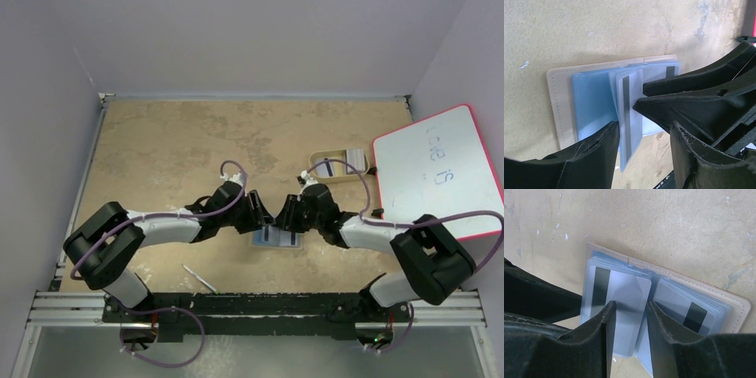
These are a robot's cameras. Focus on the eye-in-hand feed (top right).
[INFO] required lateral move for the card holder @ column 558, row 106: Left
